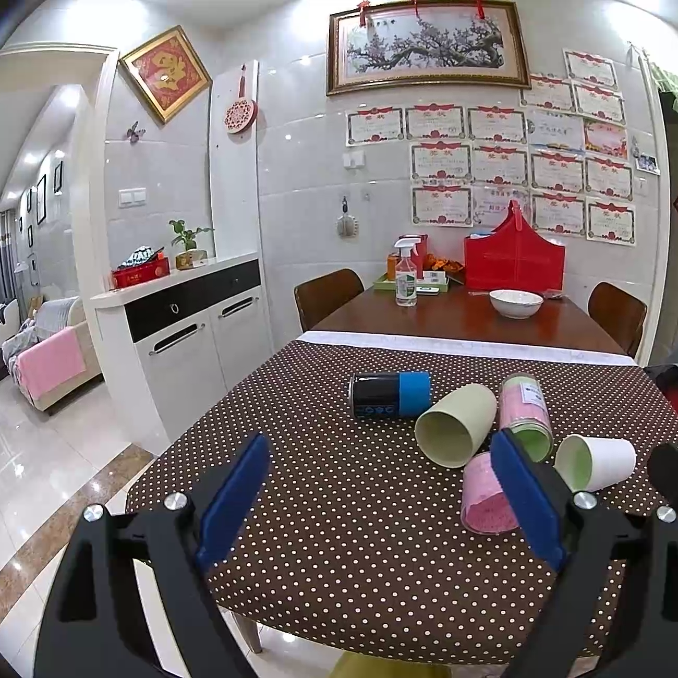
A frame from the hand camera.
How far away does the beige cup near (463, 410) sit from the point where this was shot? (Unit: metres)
About 0.35 m from the camera.
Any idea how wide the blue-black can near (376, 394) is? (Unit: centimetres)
6 cm
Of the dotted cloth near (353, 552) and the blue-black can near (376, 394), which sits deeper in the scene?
That would be the blue-black can.
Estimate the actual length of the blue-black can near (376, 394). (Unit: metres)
It comes to about 0.11 m.
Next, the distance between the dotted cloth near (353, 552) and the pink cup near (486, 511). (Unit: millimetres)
133 mm or so.
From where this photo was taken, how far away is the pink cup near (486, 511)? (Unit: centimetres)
26 cm.
